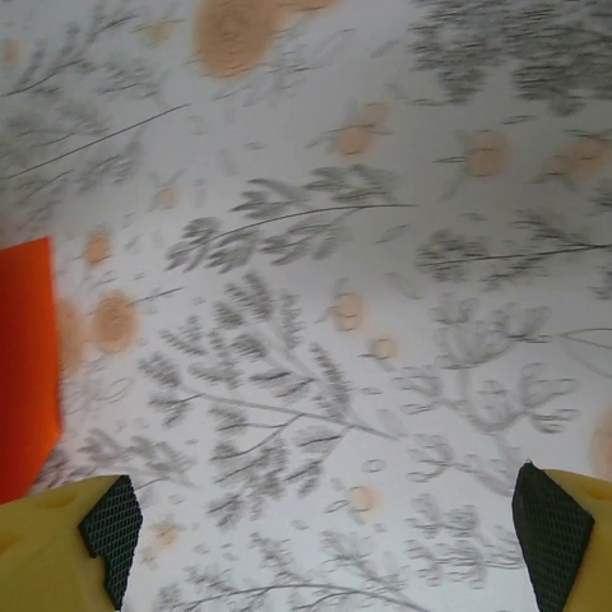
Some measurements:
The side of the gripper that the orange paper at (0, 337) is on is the left.
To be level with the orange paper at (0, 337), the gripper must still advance 16.7 centimetres.
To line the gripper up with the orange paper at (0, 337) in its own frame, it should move 17.5 centimetres left and 5.7 centimetres down.
